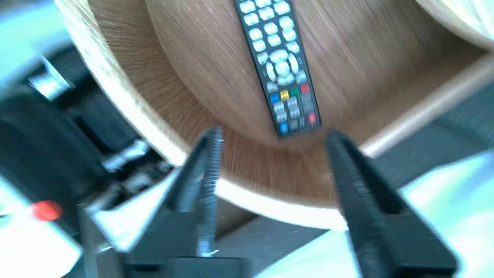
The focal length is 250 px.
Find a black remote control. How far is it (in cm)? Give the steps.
Location: (266, 16)
Endpoints: (256, 70), (304, 55)
Apparent size = sqrt((304 - 256)^2 + (70 - 55)^2) = 50 px
Real size ≈ 4.9 cm
Depth = focal length * real size / apparent size = 250 * 4.9 / 50 = 24.5 cm
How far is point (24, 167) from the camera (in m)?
0.235
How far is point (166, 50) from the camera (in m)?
0.246
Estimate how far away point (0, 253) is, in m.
0.217
